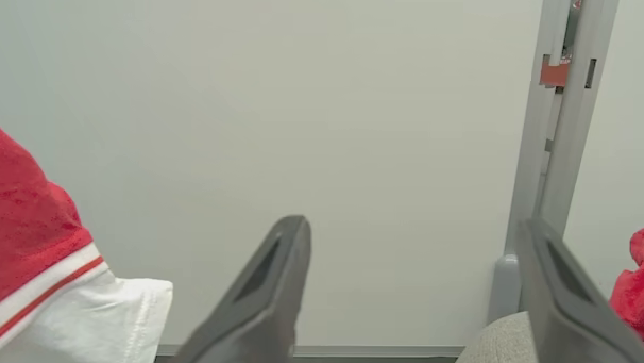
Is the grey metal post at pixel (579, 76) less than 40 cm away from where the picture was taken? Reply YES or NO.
NO

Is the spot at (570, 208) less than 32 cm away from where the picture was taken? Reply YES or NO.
NO

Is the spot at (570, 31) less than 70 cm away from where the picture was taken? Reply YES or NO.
YES

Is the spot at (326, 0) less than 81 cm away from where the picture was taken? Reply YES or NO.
YES

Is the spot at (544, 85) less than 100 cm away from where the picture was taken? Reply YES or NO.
YES

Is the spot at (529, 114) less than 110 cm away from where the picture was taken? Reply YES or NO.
YES

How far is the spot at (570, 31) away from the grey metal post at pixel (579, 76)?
approx. 5.0 cm

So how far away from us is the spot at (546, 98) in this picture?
approx. 55.5 cm

